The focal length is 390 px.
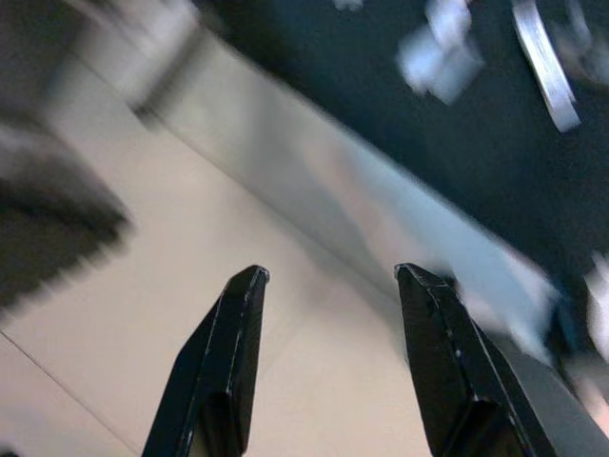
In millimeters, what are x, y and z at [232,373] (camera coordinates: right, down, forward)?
(-13, 26, 70)

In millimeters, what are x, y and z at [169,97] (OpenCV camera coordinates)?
(-266, -261, 753)

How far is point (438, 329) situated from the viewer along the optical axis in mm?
82

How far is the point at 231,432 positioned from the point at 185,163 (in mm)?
738

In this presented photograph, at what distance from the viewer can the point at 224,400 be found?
6.7 cm

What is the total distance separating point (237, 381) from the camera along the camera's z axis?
0.230 feet

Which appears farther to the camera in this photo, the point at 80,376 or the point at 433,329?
the point at 80,376

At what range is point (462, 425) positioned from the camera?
70mm

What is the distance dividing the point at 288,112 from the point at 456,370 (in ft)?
2.258

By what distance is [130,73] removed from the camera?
29.89 inches

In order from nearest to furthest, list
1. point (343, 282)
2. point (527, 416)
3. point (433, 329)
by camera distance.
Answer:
point (527, 416) → point (433, 329) → point (343, 282)

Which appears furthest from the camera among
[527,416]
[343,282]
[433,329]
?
[343,282]

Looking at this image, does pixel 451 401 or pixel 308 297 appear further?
pixel 308 297

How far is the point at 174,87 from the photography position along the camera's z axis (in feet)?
2.454

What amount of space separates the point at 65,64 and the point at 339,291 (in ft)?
2.301

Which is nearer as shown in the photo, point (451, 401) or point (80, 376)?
point (451, 401)

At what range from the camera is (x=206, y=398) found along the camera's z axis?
66mm

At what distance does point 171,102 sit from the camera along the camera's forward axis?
0.752 meters

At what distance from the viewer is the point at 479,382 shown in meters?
0.068

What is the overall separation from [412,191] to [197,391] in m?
0.637

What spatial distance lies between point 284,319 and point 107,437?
1.522 feet

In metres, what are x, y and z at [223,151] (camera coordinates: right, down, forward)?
(-0.159, -0.152, 0.745)

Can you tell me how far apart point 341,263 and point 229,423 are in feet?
2.074
